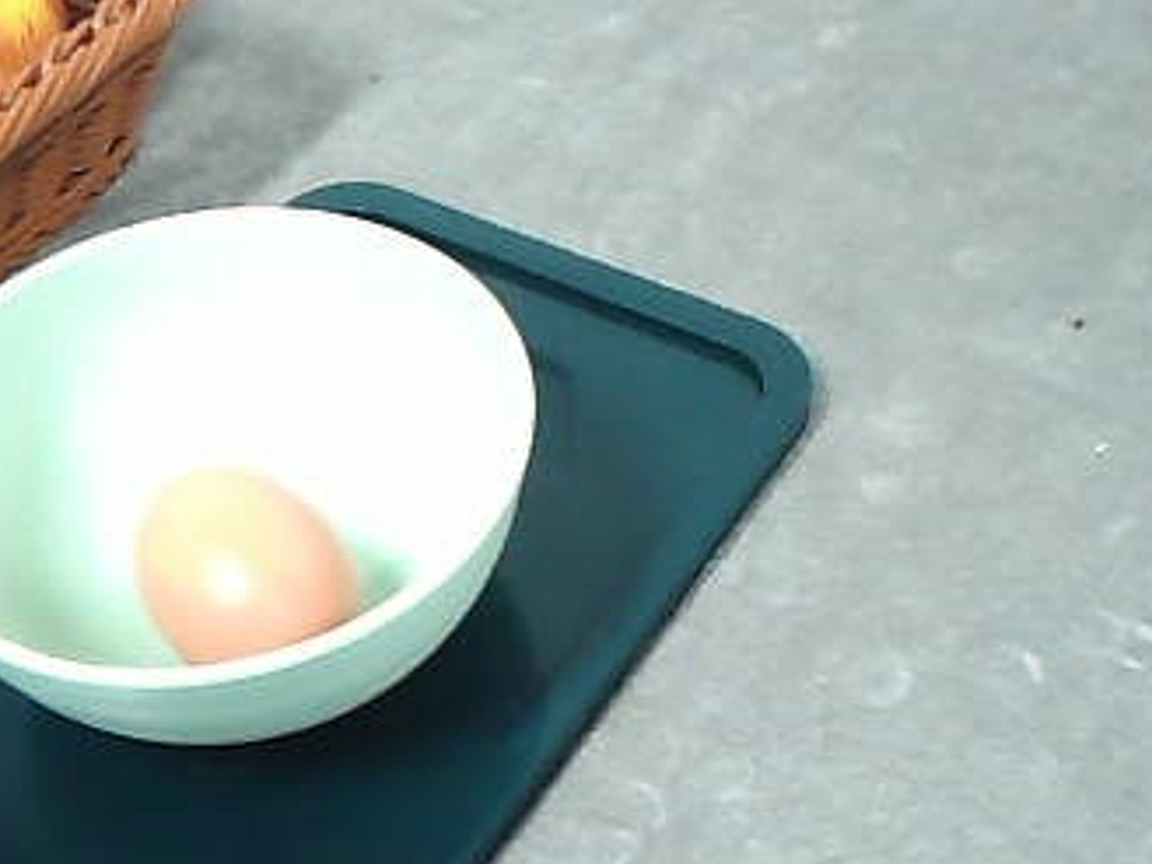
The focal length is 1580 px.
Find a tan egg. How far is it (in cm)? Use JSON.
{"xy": [246, 575], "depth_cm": 32.2}
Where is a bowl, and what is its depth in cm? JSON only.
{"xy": [299, 348], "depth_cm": 36.7}
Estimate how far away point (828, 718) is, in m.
0.341
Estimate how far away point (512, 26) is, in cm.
50.4
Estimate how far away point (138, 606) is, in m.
0.360
